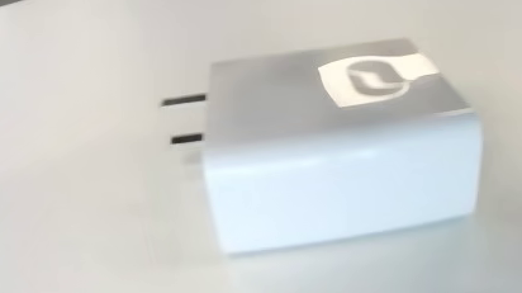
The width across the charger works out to 2.5 inches.
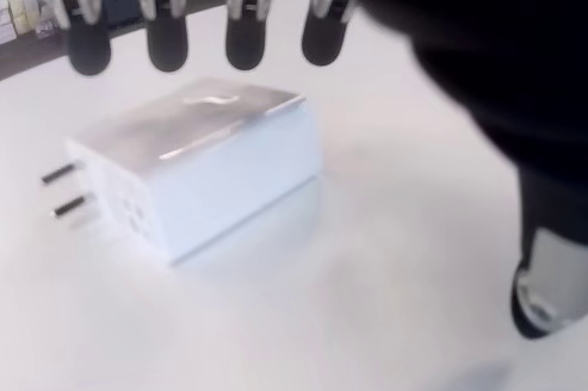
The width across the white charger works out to 2.8 inches.
